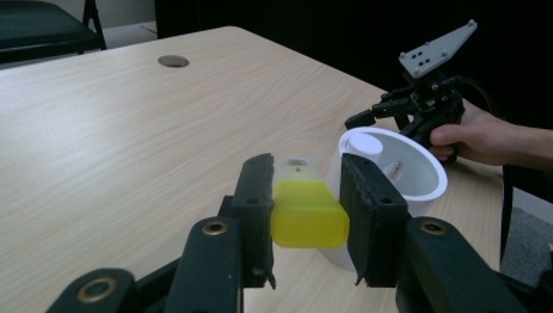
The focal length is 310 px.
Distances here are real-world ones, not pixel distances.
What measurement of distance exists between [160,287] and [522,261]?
1.583 metres

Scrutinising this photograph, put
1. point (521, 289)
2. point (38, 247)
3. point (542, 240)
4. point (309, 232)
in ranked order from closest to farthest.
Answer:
point (521, 289), point (309, 232), point (38, 247), point (542, 240)

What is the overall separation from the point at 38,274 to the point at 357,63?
3.141 feet

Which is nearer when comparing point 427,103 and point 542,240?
point 427,103

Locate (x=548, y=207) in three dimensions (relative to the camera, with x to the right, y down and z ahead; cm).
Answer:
(128.9, 24.0, 142.4)

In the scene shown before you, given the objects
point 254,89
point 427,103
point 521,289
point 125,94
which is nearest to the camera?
point 521,289

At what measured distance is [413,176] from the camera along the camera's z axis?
263 millimetres

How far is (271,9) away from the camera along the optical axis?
1115mm

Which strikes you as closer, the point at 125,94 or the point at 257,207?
the point at 257,207

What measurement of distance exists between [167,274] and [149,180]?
0.250 m

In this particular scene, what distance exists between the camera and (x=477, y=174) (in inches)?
16.49

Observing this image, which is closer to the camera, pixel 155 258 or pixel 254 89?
pixel 155 258

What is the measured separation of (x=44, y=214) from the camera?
24.7 centimetres

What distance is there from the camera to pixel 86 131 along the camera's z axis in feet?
1.092

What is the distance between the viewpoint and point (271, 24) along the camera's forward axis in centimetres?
114.2

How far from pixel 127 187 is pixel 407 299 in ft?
0.898

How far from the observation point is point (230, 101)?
43.9cm

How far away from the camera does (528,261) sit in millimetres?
1215

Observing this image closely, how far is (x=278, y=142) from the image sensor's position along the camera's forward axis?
38.6 cm

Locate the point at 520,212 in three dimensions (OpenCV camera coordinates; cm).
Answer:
(117.9, 27.2, 145.2)

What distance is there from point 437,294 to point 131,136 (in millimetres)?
346

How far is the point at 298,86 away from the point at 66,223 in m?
0.388

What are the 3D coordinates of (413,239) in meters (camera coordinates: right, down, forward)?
(0.030, 0.018, 0.067)
